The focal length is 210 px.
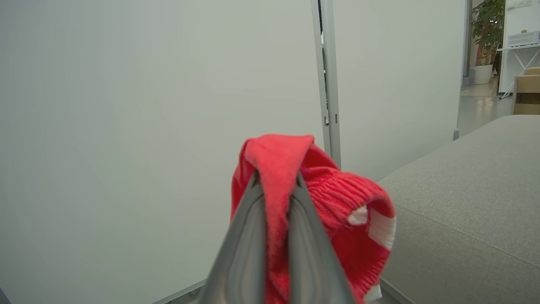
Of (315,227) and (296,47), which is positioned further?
(296,47)

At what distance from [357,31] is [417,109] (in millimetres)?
518

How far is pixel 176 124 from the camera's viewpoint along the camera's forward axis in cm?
52.8

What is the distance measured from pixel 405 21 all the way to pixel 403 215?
0.815 metres

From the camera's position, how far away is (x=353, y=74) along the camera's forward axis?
0.772m

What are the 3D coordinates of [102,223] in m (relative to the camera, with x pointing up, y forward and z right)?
(-0.196, 0.493, -0.417)

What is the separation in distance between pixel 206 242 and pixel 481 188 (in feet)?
2.350

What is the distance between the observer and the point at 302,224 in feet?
0.212

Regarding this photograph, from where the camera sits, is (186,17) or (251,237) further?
(186,17)

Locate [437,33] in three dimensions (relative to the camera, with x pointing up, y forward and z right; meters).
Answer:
(0.524, 0.947, 0.792)

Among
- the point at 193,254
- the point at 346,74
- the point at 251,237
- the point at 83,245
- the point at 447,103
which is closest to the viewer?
the point at 251,237

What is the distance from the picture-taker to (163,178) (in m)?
0.538

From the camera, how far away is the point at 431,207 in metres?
0.434

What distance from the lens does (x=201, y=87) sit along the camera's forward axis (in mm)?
538

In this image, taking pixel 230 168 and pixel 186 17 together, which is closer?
pixel 186 17

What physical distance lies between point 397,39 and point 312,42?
1.421ft

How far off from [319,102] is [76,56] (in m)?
0.658

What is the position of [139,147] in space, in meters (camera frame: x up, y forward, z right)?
(-0.008, 0.499, -0.321)

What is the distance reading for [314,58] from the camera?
68.2 cm

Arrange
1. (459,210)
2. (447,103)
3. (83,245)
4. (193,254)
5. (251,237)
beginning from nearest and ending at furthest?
(251,237), (459,210), (83,245), (193,254), (447,103)

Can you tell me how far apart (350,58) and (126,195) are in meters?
0.827

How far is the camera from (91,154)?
1.496 feet

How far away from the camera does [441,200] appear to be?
43.7 centimetres
